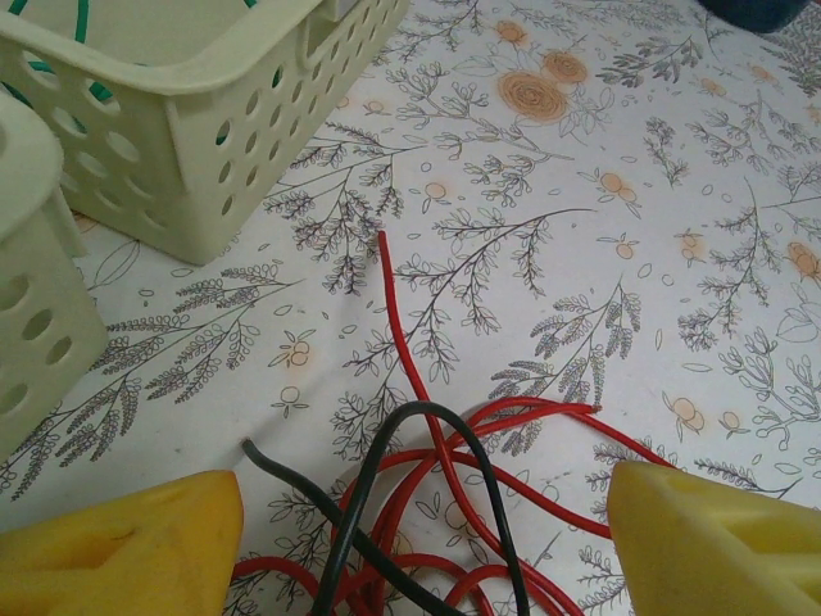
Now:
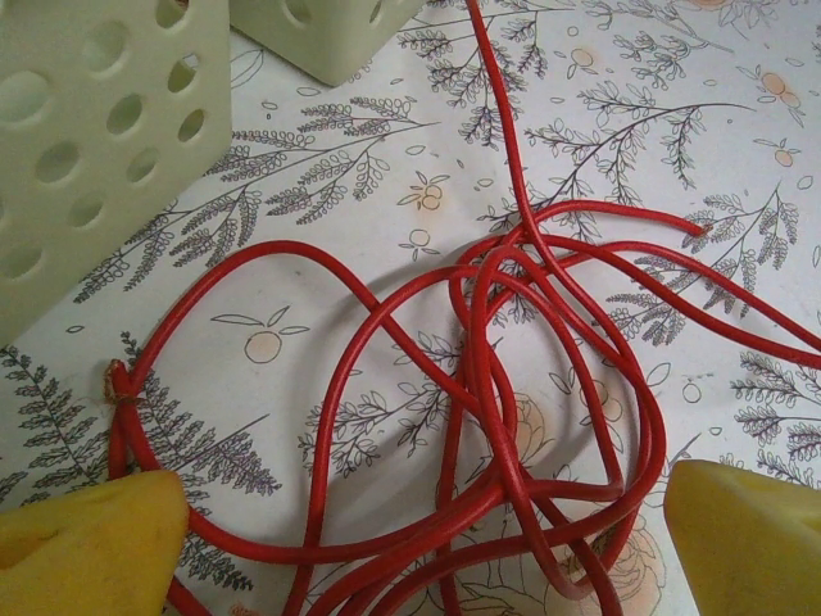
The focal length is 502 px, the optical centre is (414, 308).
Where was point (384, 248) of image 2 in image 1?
[257, 411]
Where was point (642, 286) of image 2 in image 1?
[499, 403]
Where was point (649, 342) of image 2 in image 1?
[508, 453]
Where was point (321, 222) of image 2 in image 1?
[198, 397]
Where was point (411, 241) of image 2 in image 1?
[282, 400]
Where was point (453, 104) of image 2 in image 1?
[317, 259]
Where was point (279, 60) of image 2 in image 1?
[153, 247]
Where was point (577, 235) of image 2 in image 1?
[438, 365]
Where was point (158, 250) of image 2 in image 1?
[44, 454]
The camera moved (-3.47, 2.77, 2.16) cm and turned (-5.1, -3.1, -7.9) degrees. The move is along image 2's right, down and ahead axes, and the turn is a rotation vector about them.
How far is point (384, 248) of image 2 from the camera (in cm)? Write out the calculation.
In image 1: (257, 411)
Lens distortion: small
With the camera's turn undone = (257, 411) rotated by (5.1, 3.1, 7.9) degrees = (279, 344)
Parallax in x = 279 − 384 = -105 px
Pixels from centre = 279 − 414 = -135 px
Depth = (focal length × move right − pixels from centre × move ahead) / parallax = (502 × (-3.47) − (-135) × 2.16) / (-105) = (-1741.94 − (-291.6)) / (-105) = -1450.34 / (-105) = 13.8 cm
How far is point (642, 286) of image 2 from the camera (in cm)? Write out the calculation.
In image 1: (499, 403)
Lens distortion: small
With the camera's turn undone = (499, 403) rotated by (5.1, 3.1, 7.9) degrees = (515, 371)
Parallax in x = 515 − 642 = -127 px
Pixels from centre = 515 − 414 = 101 px
Depth = (focal length × move right − pixels from centre × move ahead) / parallax = (502 × (-3.47) − 101 × 2.16) / (-127) = (-1741.94 − 218.16) / (-127) = -1960.1 / (-127) = 15.4 cm
